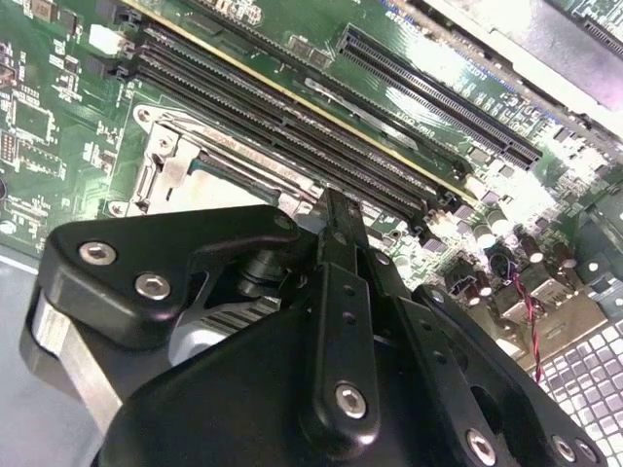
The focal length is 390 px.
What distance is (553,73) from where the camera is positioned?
77 millimetres

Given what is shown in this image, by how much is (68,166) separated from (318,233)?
0.138 m

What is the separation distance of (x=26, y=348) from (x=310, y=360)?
5.7 centimetres

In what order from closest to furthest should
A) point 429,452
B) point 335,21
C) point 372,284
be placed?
1. point 429,452
2. point 372,284
3. point 335,21

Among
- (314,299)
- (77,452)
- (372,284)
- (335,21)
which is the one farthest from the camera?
(77,452)

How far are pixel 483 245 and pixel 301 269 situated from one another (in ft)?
0.351

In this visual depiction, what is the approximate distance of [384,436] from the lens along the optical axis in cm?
6.8

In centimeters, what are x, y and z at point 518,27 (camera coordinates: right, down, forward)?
(4.0, -3.9, 7.3)

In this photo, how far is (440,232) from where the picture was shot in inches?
6.57

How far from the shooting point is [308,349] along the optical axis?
0.246 ft

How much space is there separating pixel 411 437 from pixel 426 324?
0.030m

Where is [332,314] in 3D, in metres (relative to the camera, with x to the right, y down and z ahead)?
(0.005, 0.017, 0.080)

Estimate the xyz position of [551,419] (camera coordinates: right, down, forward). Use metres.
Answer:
(0.052, 0.041, 0.083)

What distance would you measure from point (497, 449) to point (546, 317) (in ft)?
0.495

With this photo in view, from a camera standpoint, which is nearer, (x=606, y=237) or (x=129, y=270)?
(x=129, y=270)

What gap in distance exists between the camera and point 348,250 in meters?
0.117

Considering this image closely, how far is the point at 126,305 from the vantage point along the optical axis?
0.211 ft

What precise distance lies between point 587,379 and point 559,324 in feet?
0.100

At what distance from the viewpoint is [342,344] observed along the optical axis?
0.241 ft

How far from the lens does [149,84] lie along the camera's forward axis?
0.154m

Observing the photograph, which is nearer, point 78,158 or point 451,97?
point 451,97

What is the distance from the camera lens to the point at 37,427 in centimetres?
29.7

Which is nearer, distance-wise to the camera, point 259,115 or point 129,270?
point 129,270
